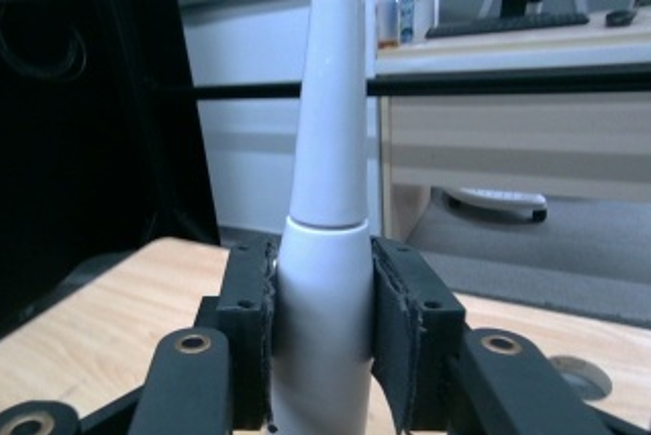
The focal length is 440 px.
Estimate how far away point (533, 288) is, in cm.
131.9
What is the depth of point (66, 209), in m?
1.409
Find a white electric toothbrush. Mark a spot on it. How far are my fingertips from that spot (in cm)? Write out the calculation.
Where the fingertips would meet: pixel (315, 279), depth ≈ 11.2 cm
White electric toothbrush: pixel (321, 335), depth ≈ 9.1 cm
Ahead = object depth - fingertip depth = 9.1 - 11.2 = -2.1 cm
Right of the fingertips ≈ 0.0 cm
Down from the fingertips ≈ 1.0 cm
Straight-line distance = √(ahead² + right² + down²) = √((-2.1)² + 0.0² + 1.0²) = 2.3 cm
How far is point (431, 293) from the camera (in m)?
0.079
